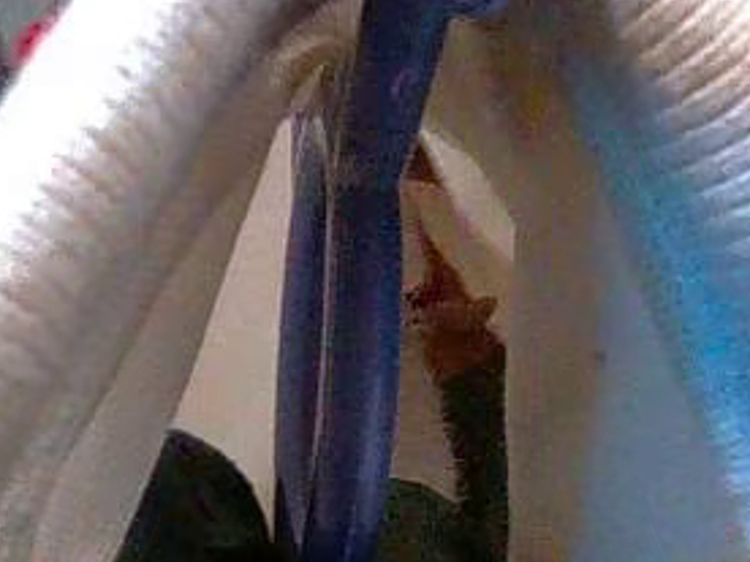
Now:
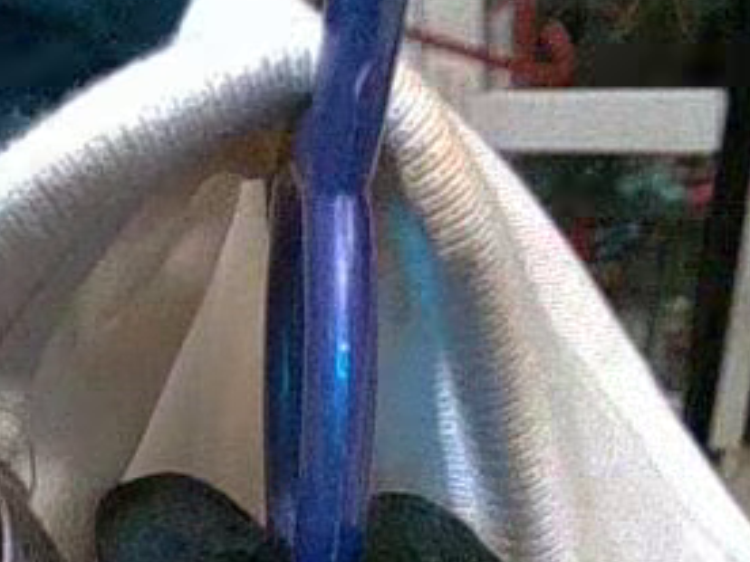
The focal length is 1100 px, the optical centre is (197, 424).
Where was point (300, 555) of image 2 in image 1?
on the gripper
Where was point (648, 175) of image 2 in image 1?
out of view
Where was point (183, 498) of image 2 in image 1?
on the gripper
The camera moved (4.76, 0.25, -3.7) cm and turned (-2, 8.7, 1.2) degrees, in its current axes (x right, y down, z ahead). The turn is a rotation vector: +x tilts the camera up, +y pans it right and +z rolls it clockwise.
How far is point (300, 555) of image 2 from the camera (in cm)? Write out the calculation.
In image 1: it moves with the camera, so can't triangulate
Depth ≈ 8.0 cm
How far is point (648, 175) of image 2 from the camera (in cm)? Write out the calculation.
In image 1: out of view, so can't triangulate
Depth ≈ 111.4 cm
